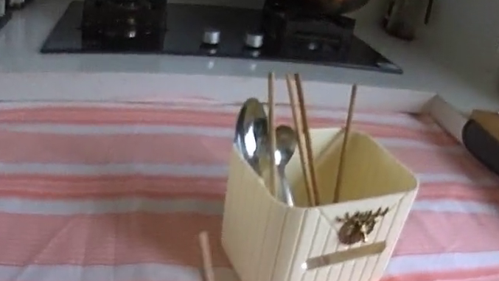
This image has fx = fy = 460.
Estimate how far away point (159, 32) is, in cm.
89.7
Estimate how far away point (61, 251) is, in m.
0.43
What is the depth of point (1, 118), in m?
0.61
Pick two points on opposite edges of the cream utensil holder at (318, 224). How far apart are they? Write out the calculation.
Physical span ≈ 18.9 cm
Edges: (223, 222), (412, 202)
Apparent span = sqrt((412 - 223)^2 + (222 - 202)^2) = 190 px
